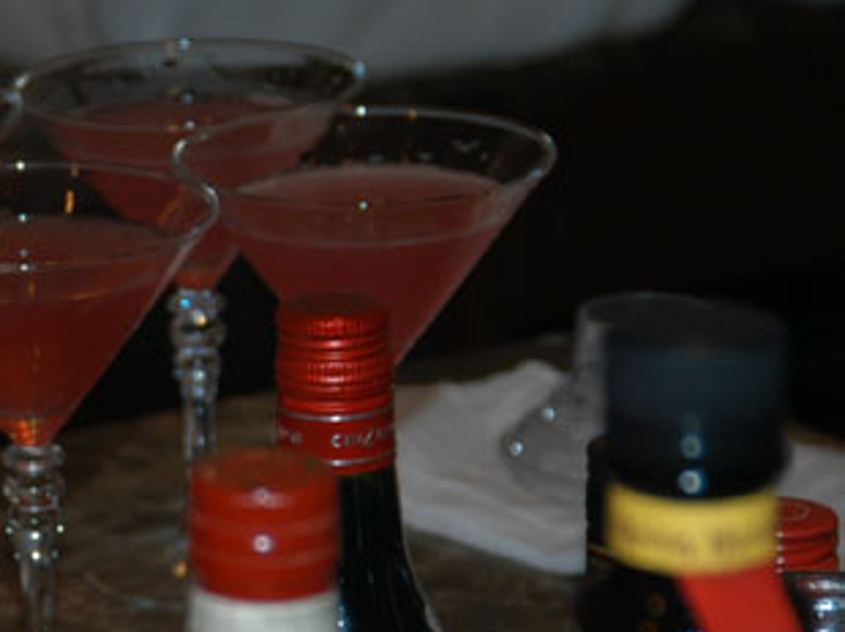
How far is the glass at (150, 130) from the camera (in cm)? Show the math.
Opposite edges: (189, 37), (189, 459)
Actual size ≈ 14.3 cm
Apparent size = 459 - 37 = 422 px
Focal length ≈ 4980 px
Distance = focal length · actual size / apparent size = 4980 · 14.3 / 422 = 168.8 cm
